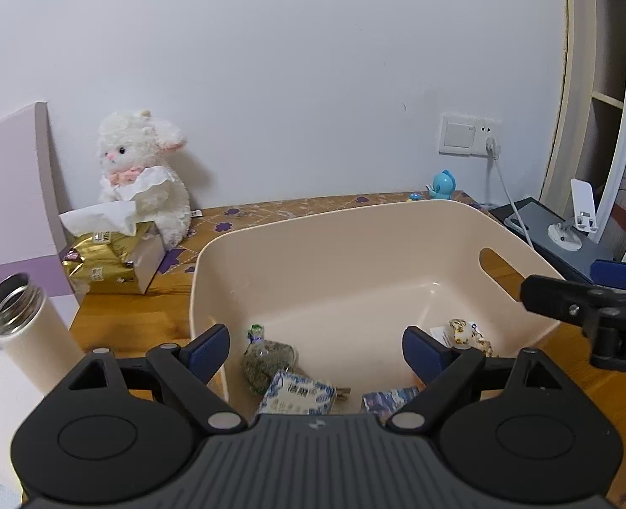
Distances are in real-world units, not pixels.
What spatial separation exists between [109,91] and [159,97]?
0.339 feet

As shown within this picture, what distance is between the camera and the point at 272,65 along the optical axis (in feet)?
1.496

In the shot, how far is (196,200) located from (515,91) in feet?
2.444

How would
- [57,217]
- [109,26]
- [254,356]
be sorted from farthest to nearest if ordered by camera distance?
[57,217] > [109,26] > [254,356]

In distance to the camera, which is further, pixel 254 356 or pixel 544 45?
pixel 544 45

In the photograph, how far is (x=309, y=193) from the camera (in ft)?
1.991

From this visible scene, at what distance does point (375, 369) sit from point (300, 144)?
0.416 metres

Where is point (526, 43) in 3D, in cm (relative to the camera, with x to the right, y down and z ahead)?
(48.7, -48.5, 46.3)

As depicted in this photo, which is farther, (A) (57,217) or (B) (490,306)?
(A) (57,217)

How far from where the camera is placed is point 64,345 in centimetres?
18.9

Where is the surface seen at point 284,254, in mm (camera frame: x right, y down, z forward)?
(-28, 0, 308)

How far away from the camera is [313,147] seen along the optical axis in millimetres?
556

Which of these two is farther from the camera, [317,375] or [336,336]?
[336,336]

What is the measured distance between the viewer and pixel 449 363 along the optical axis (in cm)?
10.2

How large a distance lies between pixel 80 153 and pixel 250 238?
464mm

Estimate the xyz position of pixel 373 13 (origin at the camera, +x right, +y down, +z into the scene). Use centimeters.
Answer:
(10.5, -42.4, 42.2)

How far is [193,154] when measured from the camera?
51.8cm

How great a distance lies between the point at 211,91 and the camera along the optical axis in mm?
462

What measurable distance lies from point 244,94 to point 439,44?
0.383 metres

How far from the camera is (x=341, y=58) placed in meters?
0.467

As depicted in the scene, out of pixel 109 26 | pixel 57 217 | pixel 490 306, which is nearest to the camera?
pixel 490 306

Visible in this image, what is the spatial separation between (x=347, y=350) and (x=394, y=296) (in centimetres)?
9.8

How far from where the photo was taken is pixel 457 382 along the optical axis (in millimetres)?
73
